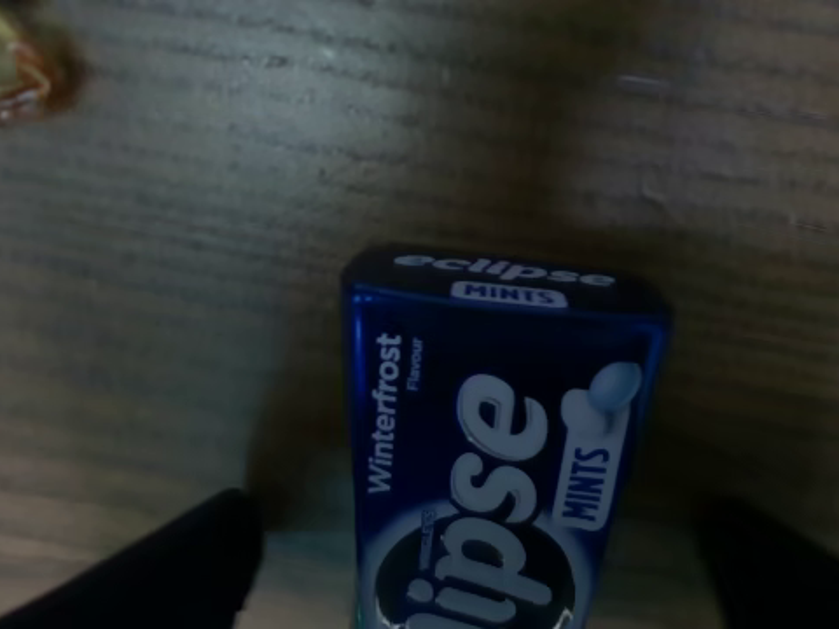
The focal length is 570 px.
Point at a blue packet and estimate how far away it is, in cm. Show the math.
Position in the image: (509, 348)
Opposite edges: (352, 436), (637, 436)
Apparent size = 637 - 352 = 285 px
Actual size: about 3.6 cm
Depth = focal length * actual size / apparent size = 570 * 3.6 / 285 = 7.2 cm
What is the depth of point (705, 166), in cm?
8.0
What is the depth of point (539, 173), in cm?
8.0
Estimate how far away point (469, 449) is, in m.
0.07
